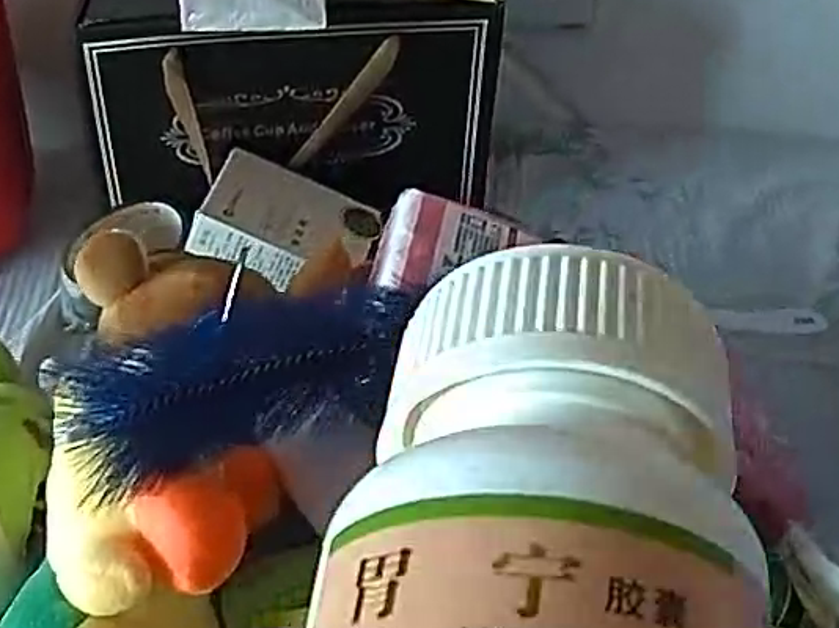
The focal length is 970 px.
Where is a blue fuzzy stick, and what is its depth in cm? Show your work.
Position in the image: (277, 369)
Opposite edges: (217, 311), (257, 443)
Size in pixels = sqrt((257 - 217)**2 + (443 - 311)**2) = 138 px
Real size ~ 5.1 cm
Distance = focal length * real size / size in pixels = 970 * 5.1 / 138 = 35.8 cm
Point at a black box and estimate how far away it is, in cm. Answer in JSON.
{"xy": [267, 93], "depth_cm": 59.3}
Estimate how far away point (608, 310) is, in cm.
11.0
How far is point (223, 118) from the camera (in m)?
0.600
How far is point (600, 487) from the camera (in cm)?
9.1
